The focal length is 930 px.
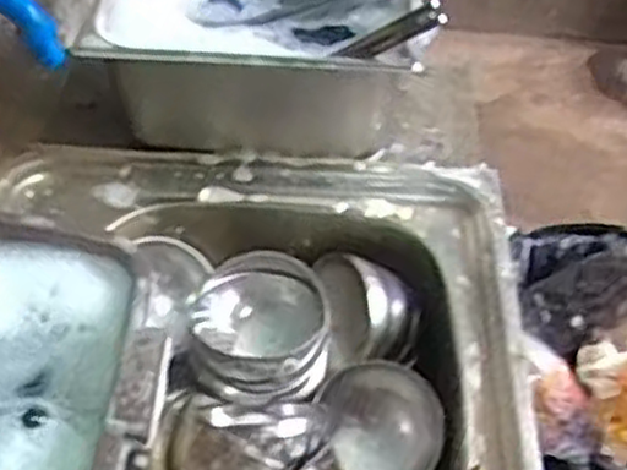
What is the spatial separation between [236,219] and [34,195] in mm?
197

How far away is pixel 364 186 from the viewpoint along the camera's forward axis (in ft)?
2.953

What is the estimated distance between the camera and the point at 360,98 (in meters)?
0.854

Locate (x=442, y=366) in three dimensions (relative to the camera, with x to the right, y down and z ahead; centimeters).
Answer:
(12.0, 12.3, 90.6)

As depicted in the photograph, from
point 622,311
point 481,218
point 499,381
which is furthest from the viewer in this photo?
point 622,311

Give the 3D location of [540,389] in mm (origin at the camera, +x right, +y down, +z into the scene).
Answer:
(251, 170, 1083)

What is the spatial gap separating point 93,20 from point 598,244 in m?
0.743

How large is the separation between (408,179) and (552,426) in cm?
34.4

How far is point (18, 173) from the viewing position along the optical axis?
34.48 inches

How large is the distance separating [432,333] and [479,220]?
12.4 centimetres

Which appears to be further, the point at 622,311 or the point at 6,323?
the point at 622,311

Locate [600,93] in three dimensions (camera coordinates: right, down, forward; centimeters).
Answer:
(64.8, -32.2, 215.9)

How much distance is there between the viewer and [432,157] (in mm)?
939

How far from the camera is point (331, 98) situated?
854mm

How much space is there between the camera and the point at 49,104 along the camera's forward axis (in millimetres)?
998

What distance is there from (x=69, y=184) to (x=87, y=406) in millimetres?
407

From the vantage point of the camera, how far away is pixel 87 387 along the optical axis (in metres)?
0.536

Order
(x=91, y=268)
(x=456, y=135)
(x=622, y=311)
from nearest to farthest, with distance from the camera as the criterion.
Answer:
(x=91, y=268), (x=456, y=135), (x=622, y=311)

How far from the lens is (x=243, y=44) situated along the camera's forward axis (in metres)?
0.851

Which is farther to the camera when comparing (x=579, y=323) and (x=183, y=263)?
(x=579, y=323)

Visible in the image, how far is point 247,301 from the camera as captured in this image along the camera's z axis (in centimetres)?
80.9

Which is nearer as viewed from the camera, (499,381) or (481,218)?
(499,381)

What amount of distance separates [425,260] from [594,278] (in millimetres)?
435
